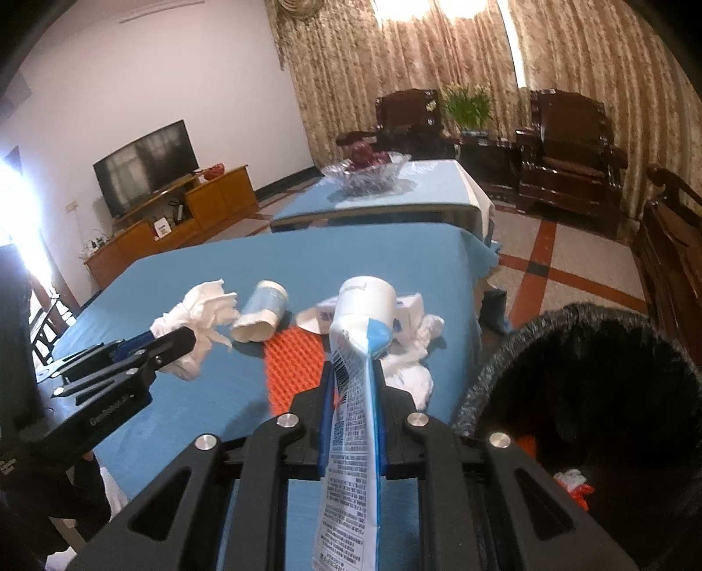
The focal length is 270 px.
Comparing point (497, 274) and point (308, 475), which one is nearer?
point (308, 475)

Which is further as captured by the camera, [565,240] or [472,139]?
[472,139]

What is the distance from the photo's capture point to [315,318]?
0.973 ft

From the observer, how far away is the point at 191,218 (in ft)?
8.05

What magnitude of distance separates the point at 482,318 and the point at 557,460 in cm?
66.3

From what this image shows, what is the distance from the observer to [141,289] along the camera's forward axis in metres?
0.60

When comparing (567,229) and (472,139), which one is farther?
(472,139)

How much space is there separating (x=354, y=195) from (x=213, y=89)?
3.22 metres

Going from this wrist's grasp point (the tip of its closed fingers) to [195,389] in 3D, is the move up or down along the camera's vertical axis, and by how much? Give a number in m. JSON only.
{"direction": "down", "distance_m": 0.073}

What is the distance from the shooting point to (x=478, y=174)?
1878 mm

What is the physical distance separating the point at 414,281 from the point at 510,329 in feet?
2.20

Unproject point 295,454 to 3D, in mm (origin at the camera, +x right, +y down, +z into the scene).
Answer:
(-16, 44, 67)

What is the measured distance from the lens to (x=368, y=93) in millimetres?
2460

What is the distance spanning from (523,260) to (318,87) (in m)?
3.38

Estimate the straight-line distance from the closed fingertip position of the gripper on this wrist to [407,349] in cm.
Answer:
13.0

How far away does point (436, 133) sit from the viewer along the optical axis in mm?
2100

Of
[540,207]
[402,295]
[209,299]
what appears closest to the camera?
[209,299]

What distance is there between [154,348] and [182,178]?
120.85 inches

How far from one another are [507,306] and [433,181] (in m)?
0.56

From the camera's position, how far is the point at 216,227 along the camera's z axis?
2.62 m

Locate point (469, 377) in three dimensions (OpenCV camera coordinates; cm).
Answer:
(11.5, 7.4, 23.7)

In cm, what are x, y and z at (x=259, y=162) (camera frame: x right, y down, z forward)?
(-121.9, -183.7, 312.0)

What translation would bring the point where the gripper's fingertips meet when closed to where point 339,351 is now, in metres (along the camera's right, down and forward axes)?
(-0.006, -0.015, -0.017)

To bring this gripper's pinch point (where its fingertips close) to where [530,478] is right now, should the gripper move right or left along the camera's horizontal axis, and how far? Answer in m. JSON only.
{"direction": "right", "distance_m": 0.046}

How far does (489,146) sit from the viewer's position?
5.176 ft

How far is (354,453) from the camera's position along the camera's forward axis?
0.249ft

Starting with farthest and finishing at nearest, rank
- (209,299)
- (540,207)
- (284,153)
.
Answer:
(284,153) > (540,207) > (209,299)
